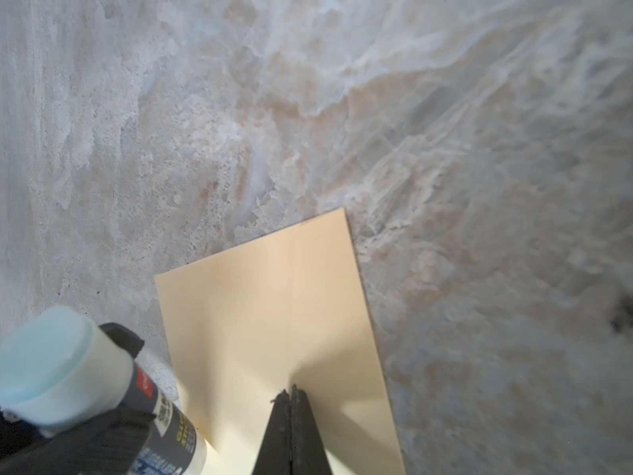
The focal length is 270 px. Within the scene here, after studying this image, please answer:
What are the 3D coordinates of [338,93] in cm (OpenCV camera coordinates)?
(0.6, -4.1, 8.6)

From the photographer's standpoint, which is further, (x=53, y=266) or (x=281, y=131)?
(x=53, y=266)

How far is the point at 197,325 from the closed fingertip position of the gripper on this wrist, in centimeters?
5.8

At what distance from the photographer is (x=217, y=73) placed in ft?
0.356

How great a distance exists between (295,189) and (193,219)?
0.056 m

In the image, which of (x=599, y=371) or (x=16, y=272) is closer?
(x=599, y=371)

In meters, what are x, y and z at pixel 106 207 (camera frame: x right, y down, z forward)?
(-0.133, -0.018, 0.156)

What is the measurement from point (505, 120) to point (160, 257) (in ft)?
0.476

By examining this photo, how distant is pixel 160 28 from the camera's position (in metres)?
0.124

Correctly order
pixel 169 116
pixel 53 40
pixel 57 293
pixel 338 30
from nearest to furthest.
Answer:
pixel 338 30, pixel 169 116, pixel 53 40, pixel 57 293

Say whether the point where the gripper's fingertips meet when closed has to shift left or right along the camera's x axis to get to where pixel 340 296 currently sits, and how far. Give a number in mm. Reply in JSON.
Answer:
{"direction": "right", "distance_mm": 18}

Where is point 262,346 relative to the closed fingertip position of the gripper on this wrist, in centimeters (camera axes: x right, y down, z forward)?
(-1.1, -1.6, 1.1)

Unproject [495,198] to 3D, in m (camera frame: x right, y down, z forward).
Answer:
(0.042, -0.008, 0.069)

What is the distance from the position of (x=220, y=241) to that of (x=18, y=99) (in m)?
0.276

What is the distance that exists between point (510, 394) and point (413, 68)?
0.080m

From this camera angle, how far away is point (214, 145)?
0.111 m

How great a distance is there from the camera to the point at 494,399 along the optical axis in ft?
0.226

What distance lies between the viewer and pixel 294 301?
0.094 m

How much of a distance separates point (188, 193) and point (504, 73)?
0.116 meters

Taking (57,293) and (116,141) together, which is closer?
(116,141)

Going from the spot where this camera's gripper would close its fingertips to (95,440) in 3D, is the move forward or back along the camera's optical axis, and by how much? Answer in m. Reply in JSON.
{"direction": "back", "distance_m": 0.032}

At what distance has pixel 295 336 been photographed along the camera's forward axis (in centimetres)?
9.4

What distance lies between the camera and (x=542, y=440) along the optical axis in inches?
2.55

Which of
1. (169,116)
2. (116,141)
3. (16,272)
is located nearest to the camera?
(169,116)

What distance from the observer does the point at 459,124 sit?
71mm

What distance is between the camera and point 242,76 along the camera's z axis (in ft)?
0.336
